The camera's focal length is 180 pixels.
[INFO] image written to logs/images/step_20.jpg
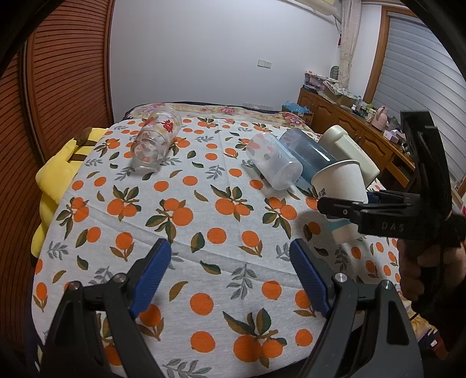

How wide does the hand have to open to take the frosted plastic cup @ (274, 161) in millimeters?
52
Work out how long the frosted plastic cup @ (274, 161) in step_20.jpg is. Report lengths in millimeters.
95
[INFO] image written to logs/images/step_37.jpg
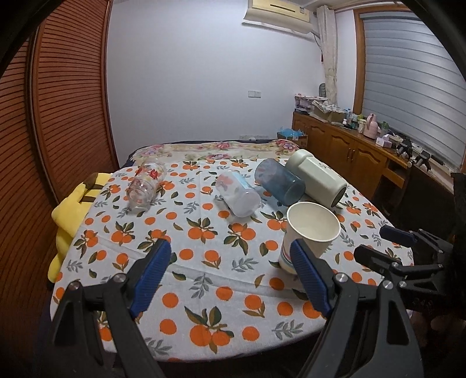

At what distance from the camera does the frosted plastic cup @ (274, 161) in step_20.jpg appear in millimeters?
241
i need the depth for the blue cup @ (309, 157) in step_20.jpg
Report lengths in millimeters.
260
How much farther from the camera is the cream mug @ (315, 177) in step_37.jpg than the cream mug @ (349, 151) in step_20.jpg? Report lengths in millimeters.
56
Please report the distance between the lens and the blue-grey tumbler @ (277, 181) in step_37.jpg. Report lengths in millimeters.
329
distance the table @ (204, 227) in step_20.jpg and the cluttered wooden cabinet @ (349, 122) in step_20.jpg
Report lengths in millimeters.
1766
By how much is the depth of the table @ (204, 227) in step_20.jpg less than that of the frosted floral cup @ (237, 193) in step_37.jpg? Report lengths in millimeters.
108
